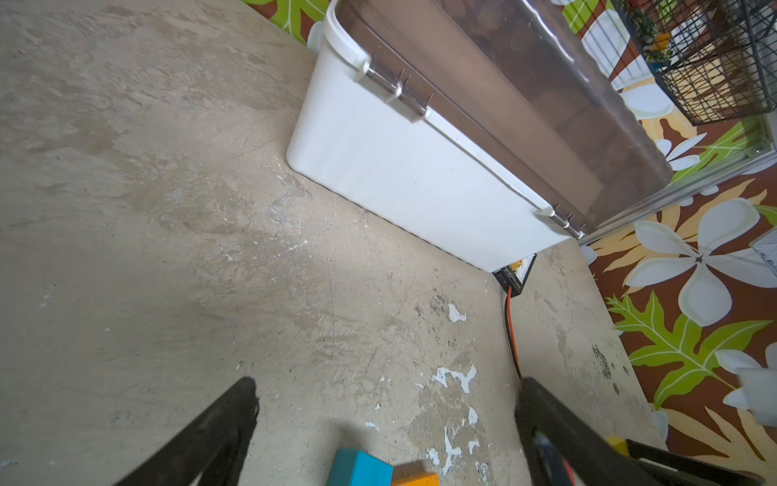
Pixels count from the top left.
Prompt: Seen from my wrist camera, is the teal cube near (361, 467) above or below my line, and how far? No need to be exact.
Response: down by 4 inches

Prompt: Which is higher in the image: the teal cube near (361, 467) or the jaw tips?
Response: the jaw tips

